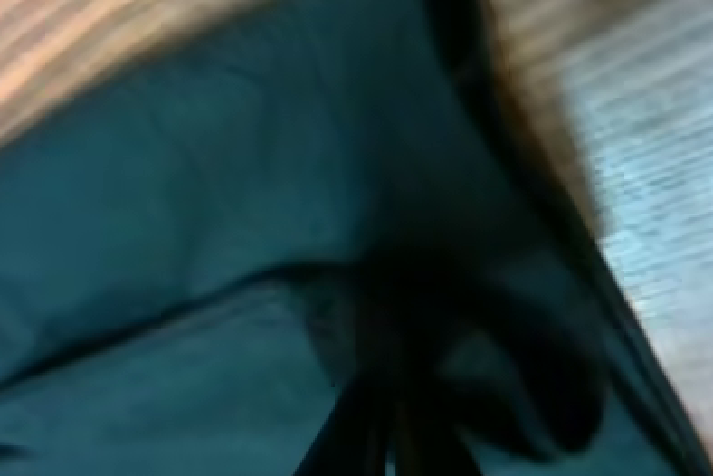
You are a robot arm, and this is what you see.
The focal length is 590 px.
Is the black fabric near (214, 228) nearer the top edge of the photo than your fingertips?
yes

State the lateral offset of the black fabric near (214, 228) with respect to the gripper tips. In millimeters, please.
left: 40 millimeters

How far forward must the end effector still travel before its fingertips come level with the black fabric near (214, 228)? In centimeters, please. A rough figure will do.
roughly 5 centimeters

